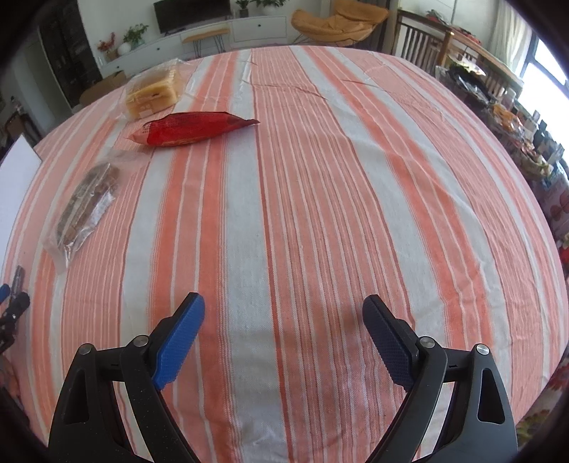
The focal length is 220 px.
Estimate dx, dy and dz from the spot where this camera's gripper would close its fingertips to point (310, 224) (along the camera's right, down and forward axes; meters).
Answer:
(0.018, -0.043, 0.013)

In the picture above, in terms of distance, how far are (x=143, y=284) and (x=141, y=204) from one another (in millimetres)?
70

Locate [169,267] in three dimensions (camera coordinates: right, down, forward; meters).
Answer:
(-0.074, 0.021, 0.131)

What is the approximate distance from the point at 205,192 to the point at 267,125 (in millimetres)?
94

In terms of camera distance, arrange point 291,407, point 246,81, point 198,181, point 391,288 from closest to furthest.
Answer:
point 291,407, point 391,288, point 198,181, point 246,81

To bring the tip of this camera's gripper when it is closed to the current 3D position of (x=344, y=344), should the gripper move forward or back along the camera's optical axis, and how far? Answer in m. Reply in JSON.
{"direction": "back", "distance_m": 0.022}

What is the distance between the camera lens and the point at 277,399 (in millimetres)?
94

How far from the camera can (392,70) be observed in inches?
11.56

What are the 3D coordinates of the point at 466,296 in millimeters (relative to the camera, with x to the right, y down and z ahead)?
(132, 43, 111)

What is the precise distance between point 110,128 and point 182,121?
7.90 inches

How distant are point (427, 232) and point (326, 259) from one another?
3.22 inches

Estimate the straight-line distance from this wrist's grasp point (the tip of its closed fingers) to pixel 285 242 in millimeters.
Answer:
33

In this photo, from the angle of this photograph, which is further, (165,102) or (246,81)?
(246,81)

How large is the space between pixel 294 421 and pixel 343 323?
64 millimetres

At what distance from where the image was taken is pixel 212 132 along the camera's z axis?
0.174m

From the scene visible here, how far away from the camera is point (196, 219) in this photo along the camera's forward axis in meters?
0.147

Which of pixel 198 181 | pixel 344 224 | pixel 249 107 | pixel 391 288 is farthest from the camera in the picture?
pixel 249 107

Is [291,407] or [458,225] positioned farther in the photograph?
[458,225]

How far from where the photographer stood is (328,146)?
17.8cm

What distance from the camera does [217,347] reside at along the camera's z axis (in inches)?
4.26

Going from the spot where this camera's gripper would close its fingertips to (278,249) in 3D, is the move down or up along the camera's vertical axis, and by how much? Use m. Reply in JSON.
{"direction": "up", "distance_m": 0.028}

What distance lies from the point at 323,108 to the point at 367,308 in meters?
0.206

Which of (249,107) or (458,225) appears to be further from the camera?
(249,107)

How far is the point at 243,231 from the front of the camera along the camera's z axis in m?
0.142

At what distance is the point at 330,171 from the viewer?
0.536 feet

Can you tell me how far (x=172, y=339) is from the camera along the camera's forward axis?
73 mm

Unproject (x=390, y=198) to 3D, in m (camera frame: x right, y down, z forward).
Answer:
(0.082, -0.028, 0.150)
